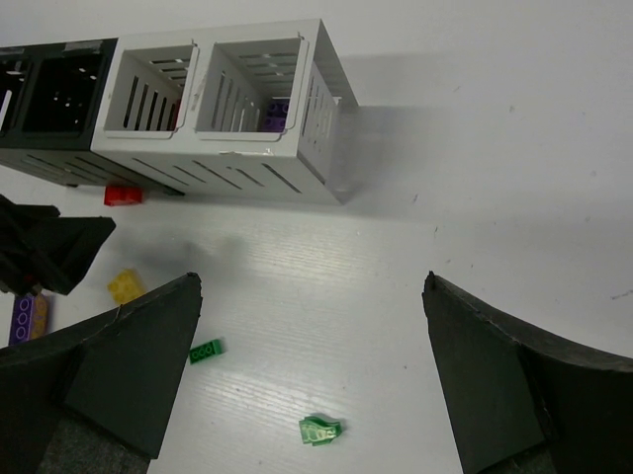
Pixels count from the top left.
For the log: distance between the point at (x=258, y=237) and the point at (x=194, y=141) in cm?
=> ~13.8 cm
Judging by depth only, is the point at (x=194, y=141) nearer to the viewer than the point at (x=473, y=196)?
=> Yes
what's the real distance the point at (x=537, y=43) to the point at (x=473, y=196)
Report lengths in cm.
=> ~15.8 cm
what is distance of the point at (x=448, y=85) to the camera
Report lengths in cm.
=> ~37.7 cm
